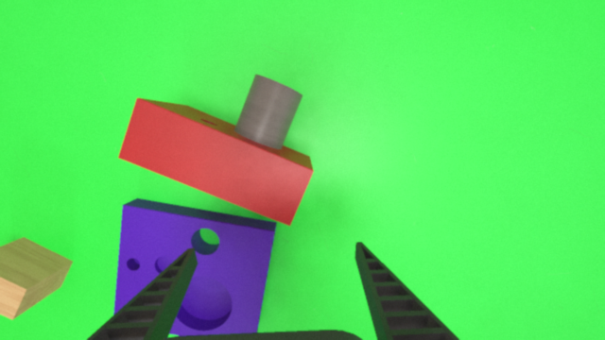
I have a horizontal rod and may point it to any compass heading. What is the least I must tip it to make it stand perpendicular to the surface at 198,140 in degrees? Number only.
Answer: 90
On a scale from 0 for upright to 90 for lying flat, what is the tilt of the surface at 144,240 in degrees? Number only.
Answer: 90
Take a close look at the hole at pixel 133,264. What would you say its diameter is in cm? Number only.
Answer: 1.0
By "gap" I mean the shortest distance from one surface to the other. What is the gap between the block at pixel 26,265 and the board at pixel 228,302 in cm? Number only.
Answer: 4.5
